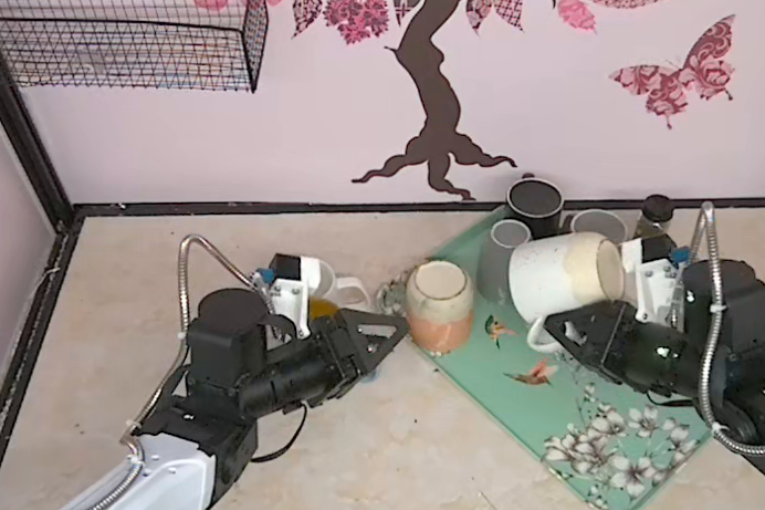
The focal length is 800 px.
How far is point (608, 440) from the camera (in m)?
0.981
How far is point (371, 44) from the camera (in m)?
1.077
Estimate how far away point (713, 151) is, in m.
1.216
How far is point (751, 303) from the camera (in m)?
0.631
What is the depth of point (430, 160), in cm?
122.6
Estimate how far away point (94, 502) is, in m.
0.525
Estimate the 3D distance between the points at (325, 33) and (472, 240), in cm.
36.0
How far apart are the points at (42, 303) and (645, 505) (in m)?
0.880
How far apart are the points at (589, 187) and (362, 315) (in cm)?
63.8
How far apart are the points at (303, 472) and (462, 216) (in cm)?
46.8
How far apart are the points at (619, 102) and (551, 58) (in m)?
0.135
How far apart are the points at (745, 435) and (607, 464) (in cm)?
36.2
